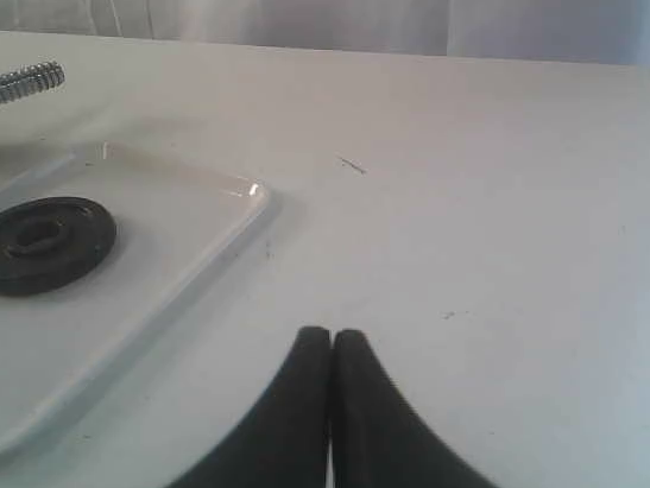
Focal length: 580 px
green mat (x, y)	can't see any green mat
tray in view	yes
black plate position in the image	(38, 246)
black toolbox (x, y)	not in this picture
